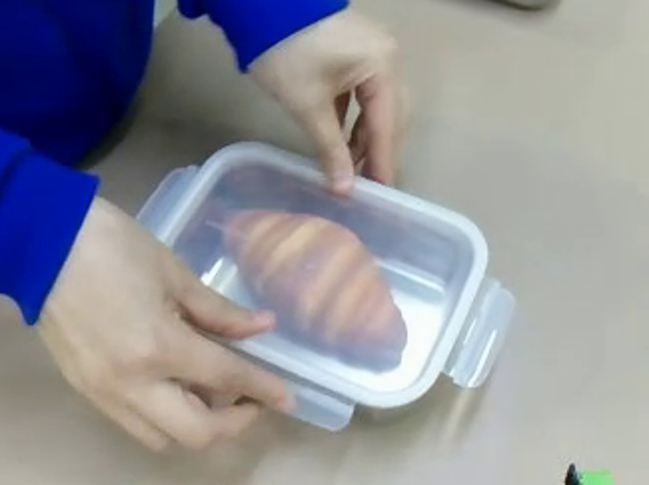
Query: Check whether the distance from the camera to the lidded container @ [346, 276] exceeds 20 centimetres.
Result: yes
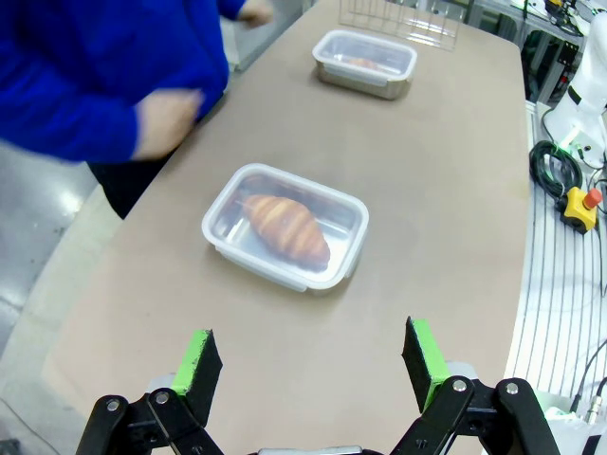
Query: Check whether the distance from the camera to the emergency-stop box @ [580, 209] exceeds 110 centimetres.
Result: no
